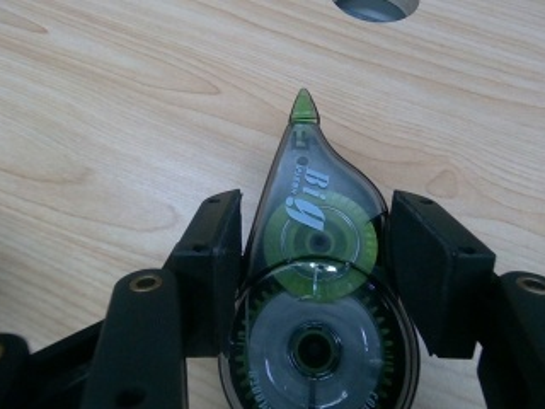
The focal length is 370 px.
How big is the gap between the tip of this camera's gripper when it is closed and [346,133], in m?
0.064

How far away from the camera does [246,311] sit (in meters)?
0.082

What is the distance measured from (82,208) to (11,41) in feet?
0.357

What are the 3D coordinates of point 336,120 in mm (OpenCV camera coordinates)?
(28, -37, 163)

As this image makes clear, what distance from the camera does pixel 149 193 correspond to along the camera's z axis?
14.5 centimetres

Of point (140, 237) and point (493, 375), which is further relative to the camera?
point (140, 237)

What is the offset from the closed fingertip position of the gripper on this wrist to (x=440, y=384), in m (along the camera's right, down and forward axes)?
(0.042, 0.050, 0.002)

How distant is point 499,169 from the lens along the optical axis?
152 millimetres

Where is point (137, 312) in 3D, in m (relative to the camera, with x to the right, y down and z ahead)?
(-0.022, 0.017, 0.059)

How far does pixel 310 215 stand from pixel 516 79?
153 mm

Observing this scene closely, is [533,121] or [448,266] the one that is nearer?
[448,266]

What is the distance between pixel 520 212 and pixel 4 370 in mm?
164

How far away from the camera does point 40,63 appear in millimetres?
177

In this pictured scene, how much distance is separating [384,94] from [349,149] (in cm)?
3.6

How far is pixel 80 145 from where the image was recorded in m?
0.155

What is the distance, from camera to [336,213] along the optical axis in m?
0.091

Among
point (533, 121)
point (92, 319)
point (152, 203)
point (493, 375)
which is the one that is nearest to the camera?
point (493, 375)

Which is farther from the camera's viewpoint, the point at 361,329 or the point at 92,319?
the point at 92,319

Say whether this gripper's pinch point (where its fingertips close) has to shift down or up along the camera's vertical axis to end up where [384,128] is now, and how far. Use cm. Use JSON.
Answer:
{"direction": "up", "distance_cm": 4.0}

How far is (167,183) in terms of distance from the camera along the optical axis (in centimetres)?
14.7

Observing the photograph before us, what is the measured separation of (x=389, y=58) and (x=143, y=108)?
4.70 inches

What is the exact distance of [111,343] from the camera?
5.3 cm

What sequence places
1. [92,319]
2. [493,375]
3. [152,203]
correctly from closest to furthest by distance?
[493,375]
[92,319]
[152,203]

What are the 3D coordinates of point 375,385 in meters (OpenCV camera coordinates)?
(0.021, 0.038, 0.076)

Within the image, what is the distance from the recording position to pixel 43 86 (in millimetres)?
171

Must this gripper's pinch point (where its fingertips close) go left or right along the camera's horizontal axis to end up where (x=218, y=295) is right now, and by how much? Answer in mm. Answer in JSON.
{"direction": "left", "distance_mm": 21}

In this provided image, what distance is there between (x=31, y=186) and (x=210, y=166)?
7.0cm
